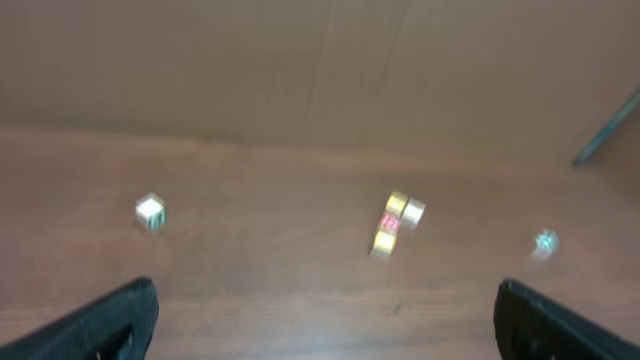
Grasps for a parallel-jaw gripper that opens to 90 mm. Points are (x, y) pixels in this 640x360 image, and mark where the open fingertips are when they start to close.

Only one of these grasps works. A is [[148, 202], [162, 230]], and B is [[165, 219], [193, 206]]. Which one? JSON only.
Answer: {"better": "A", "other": "finger_hits_object"}

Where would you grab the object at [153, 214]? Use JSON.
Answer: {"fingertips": [[137, 225], [167, 210]]}

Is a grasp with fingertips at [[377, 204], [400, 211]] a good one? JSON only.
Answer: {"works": false, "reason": "finger_hits_object"}

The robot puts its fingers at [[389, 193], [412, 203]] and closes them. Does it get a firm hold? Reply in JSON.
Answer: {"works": false, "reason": "misses"}

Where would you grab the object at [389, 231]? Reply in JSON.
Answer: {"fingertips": [[374, 220], [400, 233]]}

